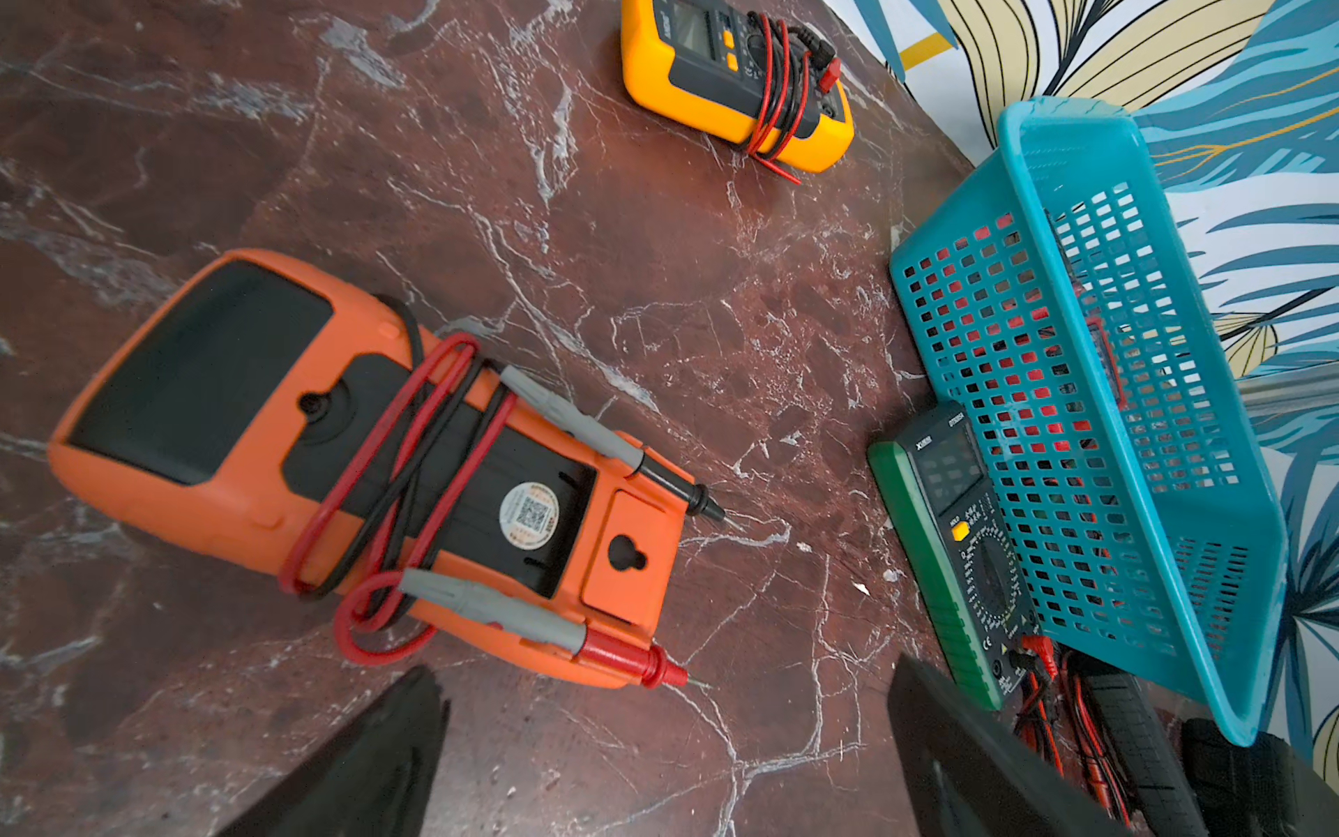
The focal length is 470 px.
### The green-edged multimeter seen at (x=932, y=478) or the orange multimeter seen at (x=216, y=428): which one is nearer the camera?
The orange multimeter.

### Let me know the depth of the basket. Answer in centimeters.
Approximately 25.5cm.

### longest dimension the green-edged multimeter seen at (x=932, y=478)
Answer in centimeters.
Approximately 17.0cm.

